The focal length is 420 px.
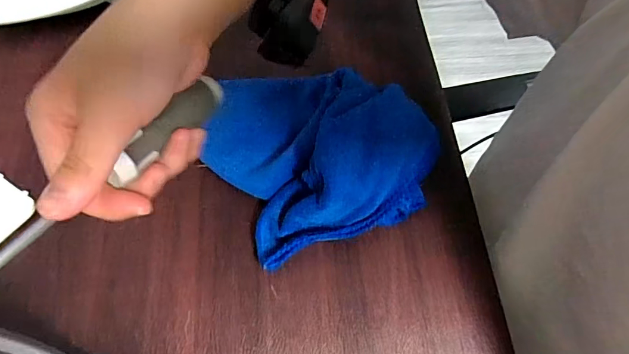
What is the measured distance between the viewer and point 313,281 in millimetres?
334

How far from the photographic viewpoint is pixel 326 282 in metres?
0.333

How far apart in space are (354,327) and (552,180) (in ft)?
0.574

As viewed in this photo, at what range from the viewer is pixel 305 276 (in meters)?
0.335

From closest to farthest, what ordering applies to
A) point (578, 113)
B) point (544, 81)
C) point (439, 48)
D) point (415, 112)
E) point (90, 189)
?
1. point (90, 189)
2. point (578, 113)
3. point (544, 81)
4. point (415, 112)
5. point (439, 48)

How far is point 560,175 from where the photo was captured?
270mm

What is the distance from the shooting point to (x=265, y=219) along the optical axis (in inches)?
13.40

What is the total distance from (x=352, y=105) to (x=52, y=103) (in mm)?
196

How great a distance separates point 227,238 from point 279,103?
12.4 centimetres

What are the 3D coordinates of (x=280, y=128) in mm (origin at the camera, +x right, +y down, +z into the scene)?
(-29, -42, 363)

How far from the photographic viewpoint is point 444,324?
32.1 cm

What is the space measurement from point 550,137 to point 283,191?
0.197m

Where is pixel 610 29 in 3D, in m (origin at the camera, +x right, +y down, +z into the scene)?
(0.165, -0.082, 0.233)

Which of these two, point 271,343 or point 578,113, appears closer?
point 578,113

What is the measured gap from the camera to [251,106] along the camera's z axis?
1.201 feet

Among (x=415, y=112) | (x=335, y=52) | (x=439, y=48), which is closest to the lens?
(x=415, y=112)

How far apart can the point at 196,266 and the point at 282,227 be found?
2.98 inches

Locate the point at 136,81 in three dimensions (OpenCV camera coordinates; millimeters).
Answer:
(-81, -43, 189)

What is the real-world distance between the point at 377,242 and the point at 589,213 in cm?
15.3

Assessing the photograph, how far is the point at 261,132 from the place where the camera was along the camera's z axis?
1.191ft

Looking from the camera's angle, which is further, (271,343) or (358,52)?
(358,52)

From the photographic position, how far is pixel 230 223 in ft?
1.162

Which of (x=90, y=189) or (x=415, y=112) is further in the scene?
(x=415, y=112)
